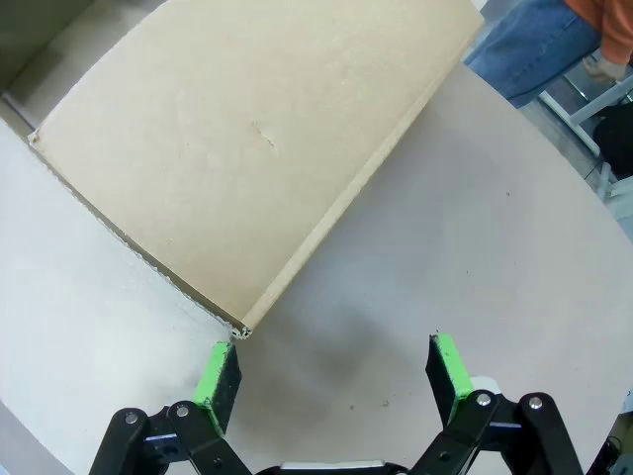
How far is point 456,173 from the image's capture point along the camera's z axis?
28.1 cm

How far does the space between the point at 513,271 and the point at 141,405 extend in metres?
0.288

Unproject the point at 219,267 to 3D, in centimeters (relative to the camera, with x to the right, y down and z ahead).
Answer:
(-3.8, 0.9, 13.5)

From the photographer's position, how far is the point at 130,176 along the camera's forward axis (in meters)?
0.120

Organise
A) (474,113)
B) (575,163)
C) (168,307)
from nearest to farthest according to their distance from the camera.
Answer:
(168,307) → (474,113) → (575,163)

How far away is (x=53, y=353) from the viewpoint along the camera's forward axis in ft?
0.447

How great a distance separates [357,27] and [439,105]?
167 mm

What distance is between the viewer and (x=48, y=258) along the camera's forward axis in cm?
14.1

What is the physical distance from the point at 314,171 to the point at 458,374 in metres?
0.096

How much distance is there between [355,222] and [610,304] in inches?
11.83

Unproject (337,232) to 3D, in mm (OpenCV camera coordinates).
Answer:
(15, -10, 259)

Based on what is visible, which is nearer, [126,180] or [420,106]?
[126,180]

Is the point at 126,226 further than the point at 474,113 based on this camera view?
No

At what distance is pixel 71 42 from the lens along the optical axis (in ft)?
0.826

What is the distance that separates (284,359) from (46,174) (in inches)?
7.50

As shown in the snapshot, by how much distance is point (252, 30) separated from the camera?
0.133m

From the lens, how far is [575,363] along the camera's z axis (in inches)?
10.73

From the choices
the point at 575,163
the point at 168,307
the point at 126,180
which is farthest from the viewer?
the point at 575,163

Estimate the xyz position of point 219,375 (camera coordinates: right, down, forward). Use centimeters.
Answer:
(-3.4, 4.5, 11.5)

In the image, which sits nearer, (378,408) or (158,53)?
(158,53)

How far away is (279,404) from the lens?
0.236 m

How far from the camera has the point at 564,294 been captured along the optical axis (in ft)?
0.921

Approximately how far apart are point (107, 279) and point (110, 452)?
0.092 meters
